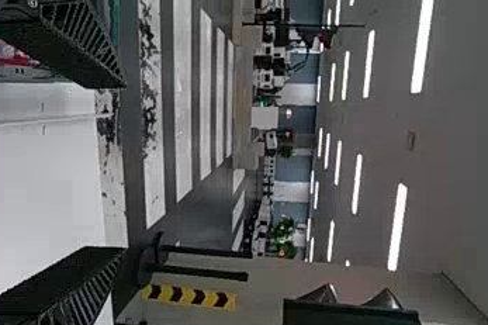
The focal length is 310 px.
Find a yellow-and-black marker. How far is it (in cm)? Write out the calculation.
Pixel: (179, 296)
Opposite edges: (142, 291), (236, 302)
Size in pixels = sqrt((236 - 142)^2 + (302 - 291)^2) = 95 px
Physical size: about 79.7 cm
Distance = focal length * physical size / size in pixels = 310 * 79.7 / 95 = 260.1 cm
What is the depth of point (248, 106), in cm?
757.0
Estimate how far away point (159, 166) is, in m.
2.818
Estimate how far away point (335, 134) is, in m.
9.314
